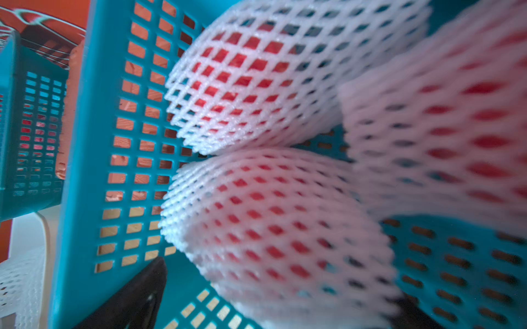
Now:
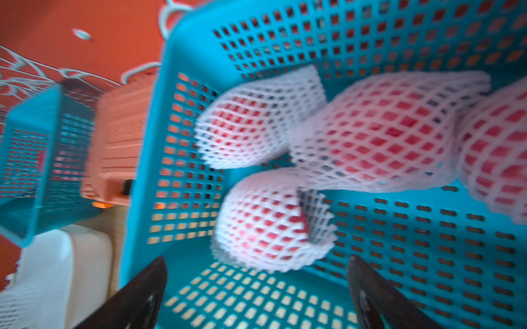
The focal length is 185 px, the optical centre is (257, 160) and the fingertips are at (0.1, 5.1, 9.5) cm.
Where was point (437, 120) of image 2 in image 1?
out of view
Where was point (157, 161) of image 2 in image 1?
[101, 143]
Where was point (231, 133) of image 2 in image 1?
[223, 87]
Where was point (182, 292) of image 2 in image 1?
out of view
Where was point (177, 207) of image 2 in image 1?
[144, 213]
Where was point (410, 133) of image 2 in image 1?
out of view
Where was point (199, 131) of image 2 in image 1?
[171, 87]
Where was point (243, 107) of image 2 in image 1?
[249, 34]
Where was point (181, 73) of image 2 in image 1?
out of view
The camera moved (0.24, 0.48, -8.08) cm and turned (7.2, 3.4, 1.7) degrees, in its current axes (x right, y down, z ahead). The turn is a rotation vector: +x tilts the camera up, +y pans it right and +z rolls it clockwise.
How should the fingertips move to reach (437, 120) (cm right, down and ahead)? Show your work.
In image 1: out of view, so can't triangulate
Depth by eye ~ 11.1 cm
Right of the camera ~ 10.8 cm
Down from the camera ~ -2.2 cm
From the fingertips = (right, down, depth) - fingertips = (10.8, -2.2, 11.1) - (0.1, 5.1, 9.5) = (10.7, -7.3, 1.6) cm
Is that point where the fingertips would close? no
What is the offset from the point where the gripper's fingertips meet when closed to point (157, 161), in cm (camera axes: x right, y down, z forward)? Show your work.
In image 1: (101, 143)
Lens distortion: small
Corrected for the turn = (101, 143) rotated by (-7.2, -3.4, -1.7) degrees = (81, 171)
Shift in x = 81 - 157 = -76 px
Pixels from centre = 81 - 257 = -176 px
Depth = (focal length * move right - pixels from centre * move ahead) / shift = (185 * 0.24 - (-176) * (-8.08)) / (-76) = (44.4 - 1422.08) / (-76) = -1377.68 / (-76) = 18.1 cm
Right of the camera = (x - centre x) * depth / focal length = (157 - 257) * 18.1 / 185 = -9.8 cm
Down from the camera = (y - centre y) * depth / focal length = (161 - 160) * 18.1 / 185 = 0.1 cm
From the fingertips = (right, down, depth) - fingertips = (-9.8, 0.1, 18.1) - (0.1, 5.1, 9.5) = (-9.9, -5.0, 8.6) cm
Is that point where the fingertips would close? no
